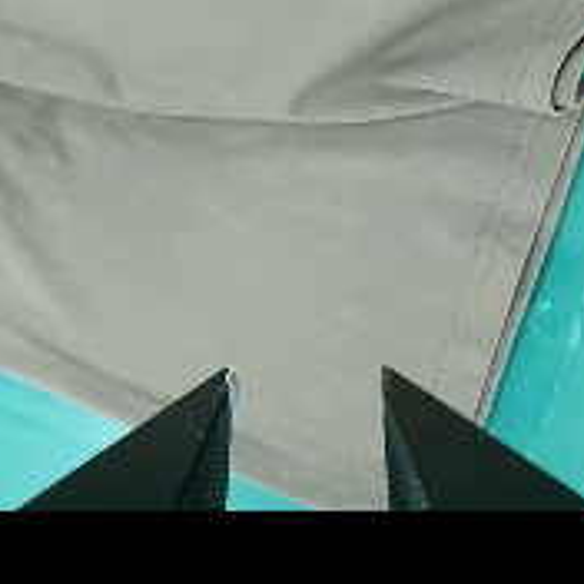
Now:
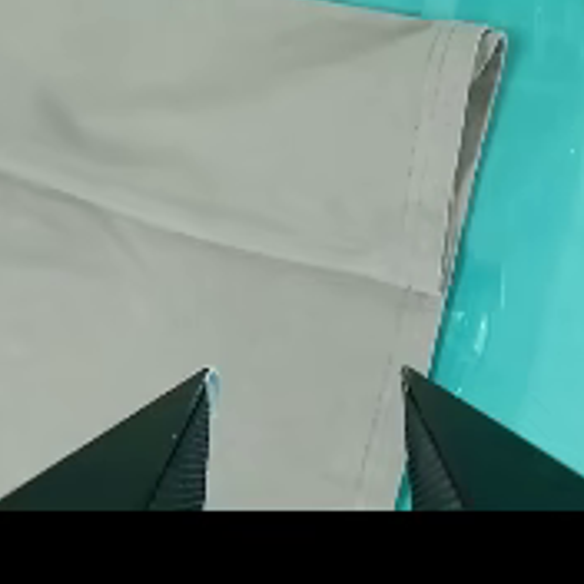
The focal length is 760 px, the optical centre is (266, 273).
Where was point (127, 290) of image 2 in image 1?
[263, 210]
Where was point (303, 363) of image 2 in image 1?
[464, 311]
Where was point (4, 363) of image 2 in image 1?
[118, 282]
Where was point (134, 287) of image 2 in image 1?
[271, 207]
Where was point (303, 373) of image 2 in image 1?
[463, 323]
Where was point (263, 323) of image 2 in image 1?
[420, 260]
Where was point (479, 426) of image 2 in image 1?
on the gripper
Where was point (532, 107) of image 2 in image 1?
out of view
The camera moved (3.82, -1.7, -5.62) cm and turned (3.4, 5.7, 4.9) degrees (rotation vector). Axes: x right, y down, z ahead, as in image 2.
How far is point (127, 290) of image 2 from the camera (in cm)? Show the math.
Match in image 1: (263, 210)
Lens distortion: small
Corrected for the turn = (263, 210) rotated by (-3.4, -5.7, -4.9) degrees = (184, 259)
Parallax in x = 184 - 127 = 57 px
Pixels from centre = 184 - 266 = -82 px
Depth = (focal length × move right - pixels from centre × move ahead) / parallax = (760 × 3.82 - (-82) × (-5.62)) / 57 = (2903.2 - 460.84) / 57 = 2442.36 / 57 = 42.8 cm
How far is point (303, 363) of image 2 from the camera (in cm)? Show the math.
Match in image 1: (464, 311)
Lens distortion: small
Corrected for the turn = (464, 311) rotated by (-3.4, -5.7, -4.9) degrees = (390, 342)
Parallax in x = 390 - 303 = 87 px
Pixels from centre = 390 - 266 = 124 px
Depth = (focal length × move right - pixels from centre × move ahead) / parallax = (760 × 3.82 - 124 × (-5.62)) / 87 = (2903.2 - (-696.88)) / 87 = 3600.08 / 87 = 41.4 cm
